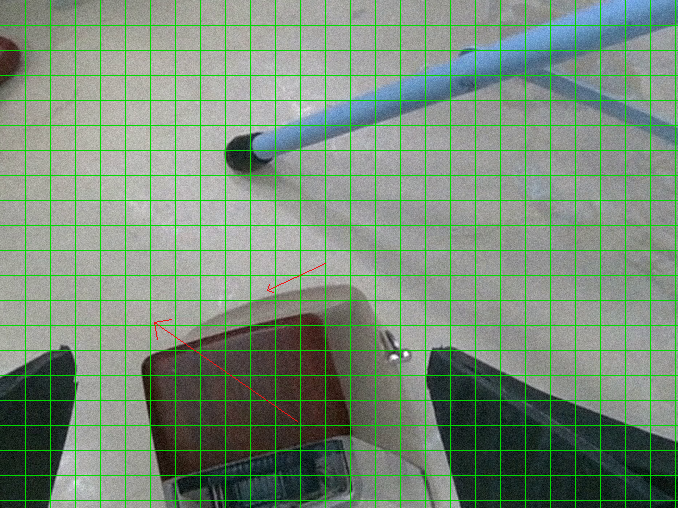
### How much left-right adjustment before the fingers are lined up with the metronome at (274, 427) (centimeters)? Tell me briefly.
The side-to-side move that centers the gripper on the metronome at (274, 427) is 0.4 centimetres right.

